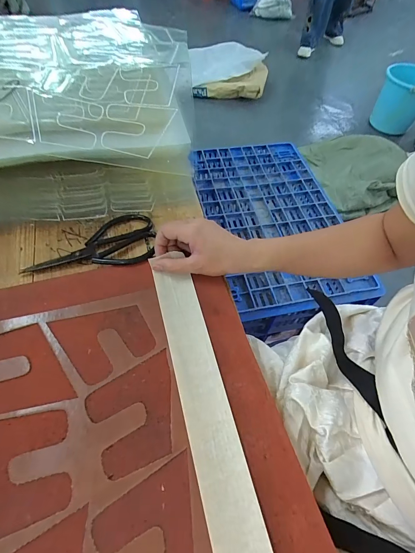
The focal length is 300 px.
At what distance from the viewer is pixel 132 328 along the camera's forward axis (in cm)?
36.3

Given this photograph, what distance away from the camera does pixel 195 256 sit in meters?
0.39

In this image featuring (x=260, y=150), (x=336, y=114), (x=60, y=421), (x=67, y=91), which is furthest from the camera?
(x=336, y=114)

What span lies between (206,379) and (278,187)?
0.77 metres

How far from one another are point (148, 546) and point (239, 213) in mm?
765

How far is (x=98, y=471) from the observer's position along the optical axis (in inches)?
11.07

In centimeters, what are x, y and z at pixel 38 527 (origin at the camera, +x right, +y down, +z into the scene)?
(-14.5, 21.6, 25.5)

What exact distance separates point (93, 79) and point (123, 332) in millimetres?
379

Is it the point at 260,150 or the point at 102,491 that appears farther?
the point at 260,150

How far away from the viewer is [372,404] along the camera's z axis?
0.36m

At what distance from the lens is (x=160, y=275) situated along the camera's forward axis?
404mm

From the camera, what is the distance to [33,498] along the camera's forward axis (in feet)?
0.87

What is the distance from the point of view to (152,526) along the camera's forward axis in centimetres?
26.3

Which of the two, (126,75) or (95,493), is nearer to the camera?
(95,493)

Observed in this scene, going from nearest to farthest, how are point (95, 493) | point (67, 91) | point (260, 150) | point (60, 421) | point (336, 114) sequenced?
point (95, 493) < point (60, 421) < point (67, 91) < point (260, 150) < point (336, 114)

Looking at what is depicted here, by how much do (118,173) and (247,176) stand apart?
566 millimetres

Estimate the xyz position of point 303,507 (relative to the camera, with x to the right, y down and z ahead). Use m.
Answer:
(0.090, 0.216, 0.279)

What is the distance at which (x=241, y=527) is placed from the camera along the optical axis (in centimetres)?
26.2

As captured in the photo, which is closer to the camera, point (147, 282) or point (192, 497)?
point (192, 497)

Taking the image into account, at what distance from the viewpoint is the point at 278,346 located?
1.601 feet

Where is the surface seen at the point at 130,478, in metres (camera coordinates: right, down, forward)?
(-0.072, 0.190, 0.279)

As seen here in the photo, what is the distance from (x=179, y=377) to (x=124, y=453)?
0.09 m

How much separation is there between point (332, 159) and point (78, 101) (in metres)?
1.46
